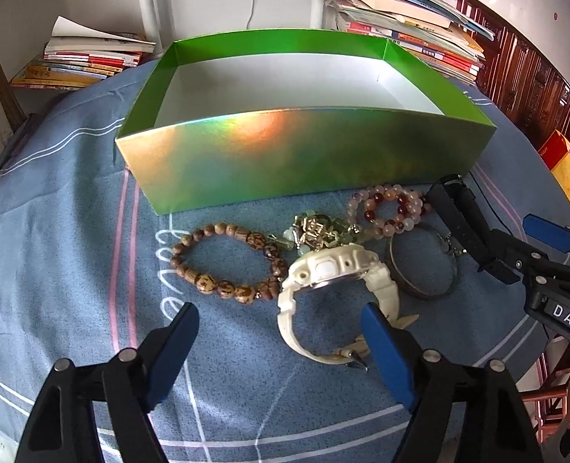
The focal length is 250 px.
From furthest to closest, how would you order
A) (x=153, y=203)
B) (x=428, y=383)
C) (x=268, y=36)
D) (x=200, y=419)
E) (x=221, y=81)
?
(x=221, y=81) → (x=268, y=36) → (x=153, y=203) → (x=200, y=419) → (x=428, y=383)

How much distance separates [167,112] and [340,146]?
0.16 metres

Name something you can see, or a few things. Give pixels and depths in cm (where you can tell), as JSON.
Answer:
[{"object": "bead bracelets", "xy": [226, 261]}, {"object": "white watch", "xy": [328, 282], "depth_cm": 11.5}, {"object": "blue-cloth tabletop", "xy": [54, 233]}, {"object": "green box", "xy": [299, 159], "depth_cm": 14.8}]

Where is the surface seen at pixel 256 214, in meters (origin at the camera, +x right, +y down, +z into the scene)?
(-0.020, -0.012, 0.173)

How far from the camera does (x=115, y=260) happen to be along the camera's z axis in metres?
0.15

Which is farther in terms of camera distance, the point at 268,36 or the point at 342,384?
the point at 268,36

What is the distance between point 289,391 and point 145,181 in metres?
0.15

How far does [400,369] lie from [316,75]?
327mm

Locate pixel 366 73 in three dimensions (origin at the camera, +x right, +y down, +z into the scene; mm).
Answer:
(113, -219, 283)

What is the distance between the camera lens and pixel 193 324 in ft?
0.32

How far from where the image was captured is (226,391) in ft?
0.37

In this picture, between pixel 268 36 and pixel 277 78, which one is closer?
pixel 268 36

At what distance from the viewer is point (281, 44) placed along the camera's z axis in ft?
0.78

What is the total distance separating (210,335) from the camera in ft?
0.42

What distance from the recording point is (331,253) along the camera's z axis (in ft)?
0.37

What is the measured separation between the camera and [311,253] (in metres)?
0.12

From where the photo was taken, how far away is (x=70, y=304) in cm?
12.6

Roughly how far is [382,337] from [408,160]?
5.21 inches
